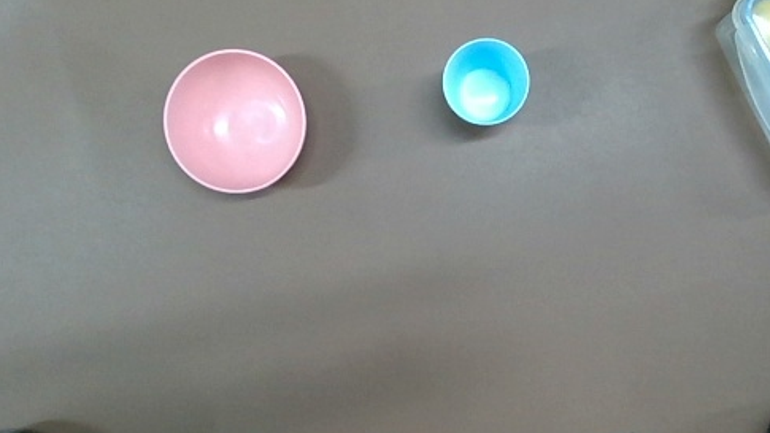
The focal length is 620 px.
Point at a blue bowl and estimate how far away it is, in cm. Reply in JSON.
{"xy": [486, 76], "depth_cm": 60.9}
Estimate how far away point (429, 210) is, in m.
0.631
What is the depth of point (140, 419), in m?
0.645
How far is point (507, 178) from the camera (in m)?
0.629
